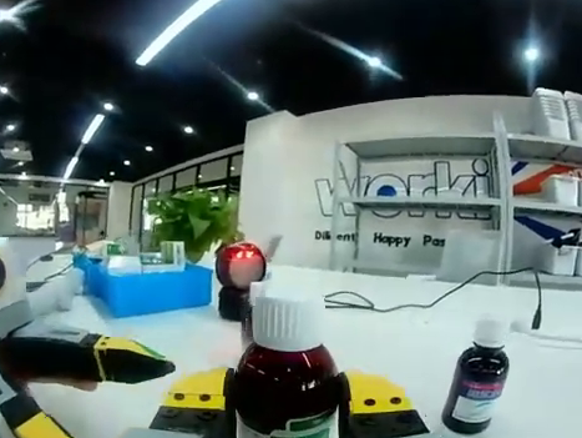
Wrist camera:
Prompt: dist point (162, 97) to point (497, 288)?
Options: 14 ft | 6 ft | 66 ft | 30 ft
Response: 14 ft

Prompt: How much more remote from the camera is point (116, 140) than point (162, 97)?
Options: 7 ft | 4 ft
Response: 4 ft

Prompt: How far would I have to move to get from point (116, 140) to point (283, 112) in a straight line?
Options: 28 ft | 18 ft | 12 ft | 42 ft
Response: 12 ft

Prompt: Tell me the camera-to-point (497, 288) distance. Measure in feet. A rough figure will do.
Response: 2 ft

